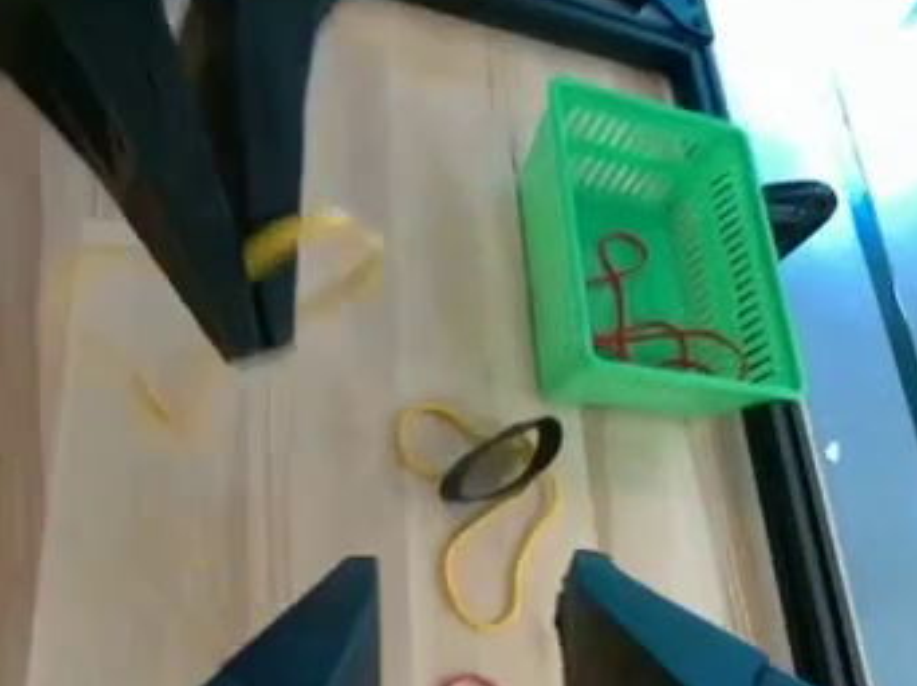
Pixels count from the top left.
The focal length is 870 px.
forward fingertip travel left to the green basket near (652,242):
0.367 m
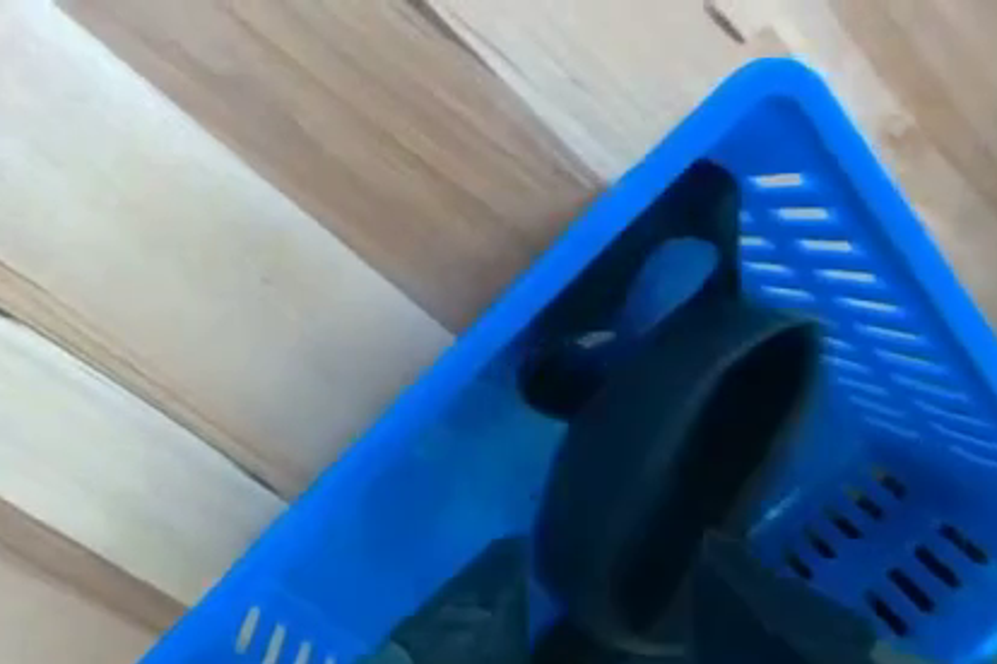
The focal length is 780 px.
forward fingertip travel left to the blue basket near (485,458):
0.066 m
